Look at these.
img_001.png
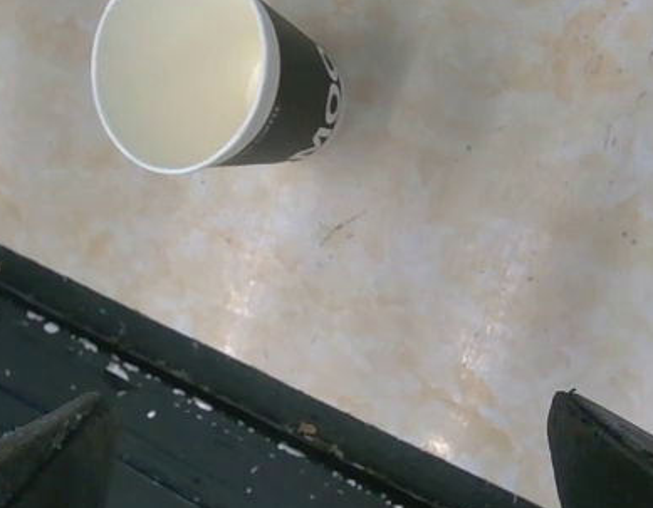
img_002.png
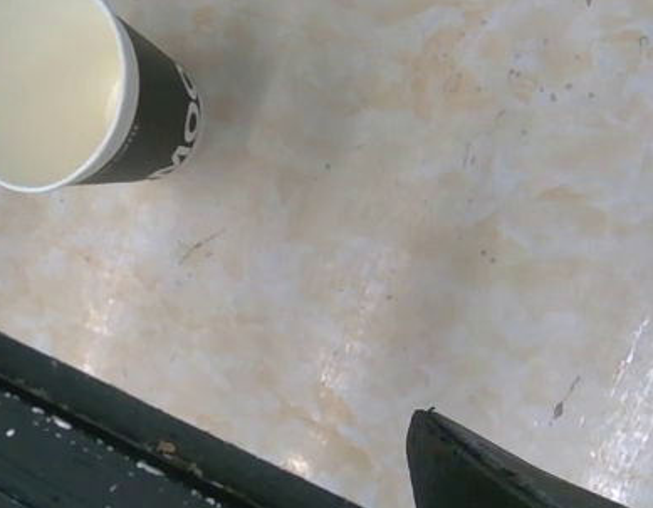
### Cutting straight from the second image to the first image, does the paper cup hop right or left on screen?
Right.

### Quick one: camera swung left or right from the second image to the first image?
Left.

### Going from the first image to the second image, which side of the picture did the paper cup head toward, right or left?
Left.

